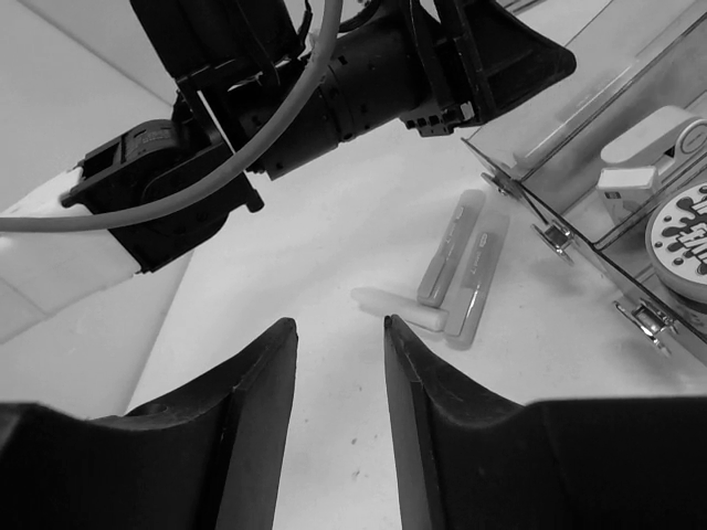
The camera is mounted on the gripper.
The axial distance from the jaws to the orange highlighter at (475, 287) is 13.1 centimetres.
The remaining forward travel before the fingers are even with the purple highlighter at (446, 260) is 17.0 centimetres.
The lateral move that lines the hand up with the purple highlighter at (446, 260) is 8.6 centimetres right.
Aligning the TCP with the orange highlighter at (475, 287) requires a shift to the right.
